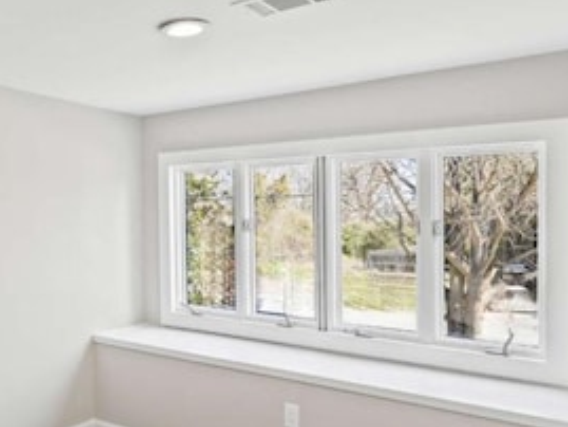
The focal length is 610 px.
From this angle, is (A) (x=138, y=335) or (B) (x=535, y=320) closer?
(B) (x=535, y=320)

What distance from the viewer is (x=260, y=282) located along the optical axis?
12.8ft

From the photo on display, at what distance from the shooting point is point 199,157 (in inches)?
155

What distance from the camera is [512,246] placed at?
127 inches

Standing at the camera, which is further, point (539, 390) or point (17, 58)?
point (539, 390)

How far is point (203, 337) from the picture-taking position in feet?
12.6

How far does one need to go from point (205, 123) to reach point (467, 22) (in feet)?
6.02

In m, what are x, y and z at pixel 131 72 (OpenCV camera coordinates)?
(-0.76, -0.70, 2.91)

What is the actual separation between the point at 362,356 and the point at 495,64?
1596 mm

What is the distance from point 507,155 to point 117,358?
2383mm

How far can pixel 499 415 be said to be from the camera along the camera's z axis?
8.92ft

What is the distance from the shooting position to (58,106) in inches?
134

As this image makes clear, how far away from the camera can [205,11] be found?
84.3 inches

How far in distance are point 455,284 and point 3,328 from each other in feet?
7.71

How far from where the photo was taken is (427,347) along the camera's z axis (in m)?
3.33

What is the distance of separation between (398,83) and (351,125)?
0.31 metres

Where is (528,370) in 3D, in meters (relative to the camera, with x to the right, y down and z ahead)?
(1.05, 0.71, 3.13)

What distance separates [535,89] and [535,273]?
0.84 metres

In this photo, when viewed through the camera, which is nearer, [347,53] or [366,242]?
[347,53]

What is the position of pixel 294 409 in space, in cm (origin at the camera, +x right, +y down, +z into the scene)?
(2, 96, 312)

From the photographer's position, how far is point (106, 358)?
3666 mm

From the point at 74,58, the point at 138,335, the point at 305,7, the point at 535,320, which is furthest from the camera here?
the point at 138,335

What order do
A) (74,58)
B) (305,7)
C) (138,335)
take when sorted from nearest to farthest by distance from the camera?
(305,7) < (74,58) < (138,335)
